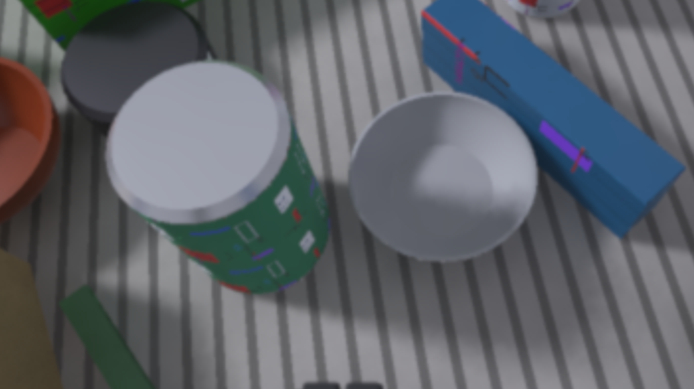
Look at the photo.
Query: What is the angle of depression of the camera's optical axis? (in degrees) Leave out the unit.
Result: 65
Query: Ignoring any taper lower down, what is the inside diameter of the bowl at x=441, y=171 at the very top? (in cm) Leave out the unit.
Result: 9.2
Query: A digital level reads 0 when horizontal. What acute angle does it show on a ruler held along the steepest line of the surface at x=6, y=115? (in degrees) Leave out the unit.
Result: 43
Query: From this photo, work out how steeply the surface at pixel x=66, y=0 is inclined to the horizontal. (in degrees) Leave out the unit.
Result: 90
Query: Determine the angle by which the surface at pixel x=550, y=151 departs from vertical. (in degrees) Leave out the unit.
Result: 0
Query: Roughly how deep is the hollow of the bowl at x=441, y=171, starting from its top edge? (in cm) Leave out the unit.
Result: 2.3
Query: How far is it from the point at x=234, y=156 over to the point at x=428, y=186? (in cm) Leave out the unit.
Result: 13.0
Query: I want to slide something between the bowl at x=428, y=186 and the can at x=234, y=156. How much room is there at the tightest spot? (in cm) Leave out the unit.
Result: 1.4
